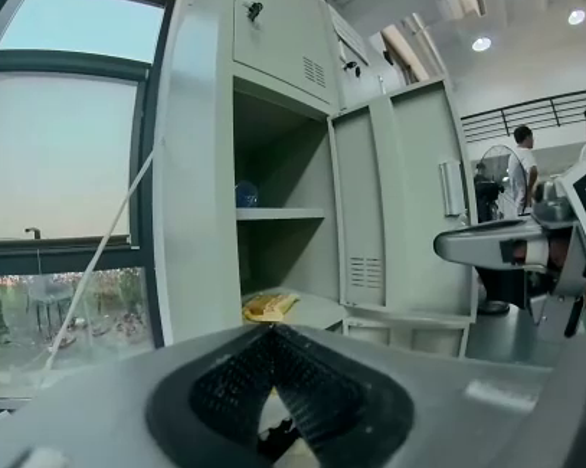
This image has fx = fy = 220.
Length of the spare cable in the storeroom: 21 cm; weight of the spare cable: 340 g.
**Say the depth of the point at (x=291, y=365). Measure in centimeters.**
9.6 centimeters.

**At what distance from the camera does the point at (x=415, y=291) appear (centimeters)?**
36.5 centimeters.

**Tell me which of the point at (x=131, y=228) and the point at (x=442, y=133) sits nearer to the lens.**
The point at (x=442, y=133).

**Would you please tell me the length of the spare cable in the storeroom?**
The spare cable in the storeroom is 21 cm long.

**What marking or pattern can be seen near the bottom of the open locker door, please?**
Horizontal vent slots

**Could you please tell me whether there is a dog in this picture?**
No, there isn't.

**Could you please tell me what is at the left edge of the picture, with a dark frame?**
A window

**From this vantage point, how far off is the packet at (x=271, y=306) (centimeters)?**
40.6 centimeters.

